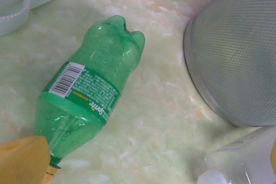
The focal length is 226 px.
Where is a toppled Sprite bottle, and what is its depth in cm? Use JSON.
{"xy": [91, 87], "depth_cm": 18.3}
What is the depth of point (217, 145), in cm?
30.9
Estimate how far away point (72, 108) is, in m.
0.174
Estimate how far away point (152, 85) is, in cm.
29.0
